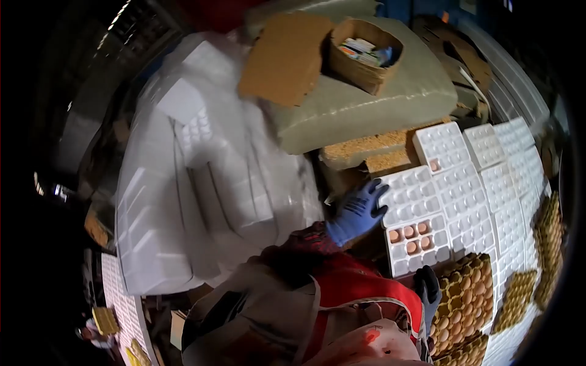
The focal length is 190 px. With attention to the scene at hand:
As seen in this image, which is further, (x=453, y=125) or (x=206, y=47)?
(x=206, y=47)

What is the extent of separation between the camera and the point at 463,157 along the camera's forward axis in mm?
512

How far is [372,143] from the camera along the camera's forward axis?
0.688 metres

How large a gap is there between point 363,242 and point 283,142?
3.055ft

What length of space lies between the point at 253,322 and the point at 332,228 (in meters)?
0.242

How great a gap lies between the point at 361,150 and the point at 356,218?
42.2cm

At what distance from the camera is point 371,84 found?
1.343 ft

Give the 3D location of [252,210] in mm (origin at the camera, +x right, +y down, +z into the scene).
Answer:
(-111, 85, 562)

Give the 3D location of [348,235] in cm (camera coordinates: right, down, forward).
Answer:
(11.7, 10.4, 35.0)

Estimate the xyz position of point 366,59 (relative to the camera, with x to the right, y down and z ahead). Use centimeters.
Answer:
(21.3, -34.3, 40.3)

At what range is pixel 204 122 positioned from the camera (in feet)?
2.272

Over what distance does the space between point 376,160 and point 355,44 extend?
0.465 metres

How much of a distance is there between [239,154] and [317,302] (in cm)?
53.0

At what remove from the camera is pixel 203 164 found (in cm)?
69.1

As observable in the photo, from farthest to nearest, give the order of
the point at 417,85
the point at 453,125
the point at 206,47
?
the point at 206,47, the point at 453,125, the point at 417,85

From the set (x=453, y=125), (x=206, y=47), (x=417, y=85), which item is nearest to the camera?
(x=417, y=85)

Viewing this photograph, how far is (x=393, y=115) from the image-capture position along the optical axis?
512mm

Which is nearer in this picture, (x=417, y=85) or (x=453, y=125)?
(x=417, y=85)

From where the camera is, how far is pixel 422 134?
1.954 feet

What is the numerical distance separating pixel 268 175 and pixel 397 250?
1.773ft

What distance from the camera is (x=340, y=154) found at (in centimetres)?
72.0

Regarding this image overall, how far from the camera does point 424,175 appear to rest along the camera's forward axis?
632 millimetres
